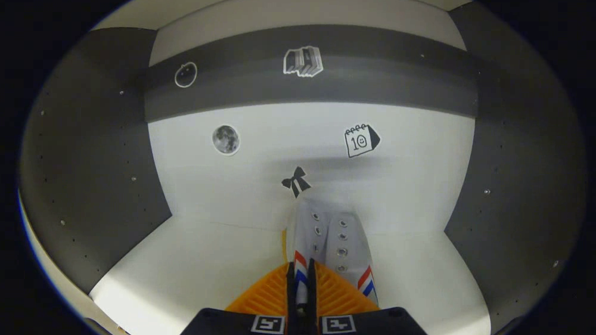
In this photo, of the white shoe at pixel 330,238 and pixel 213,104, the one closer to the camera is the white shoe at pixel 330,238.
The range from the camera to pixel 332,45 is 0.171 meters.
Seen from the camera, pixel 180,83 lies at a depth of 0.210 meters.
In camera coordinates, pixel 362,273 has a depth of 0.133 meters.
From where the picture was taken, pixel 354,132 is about 0.204 meters away.
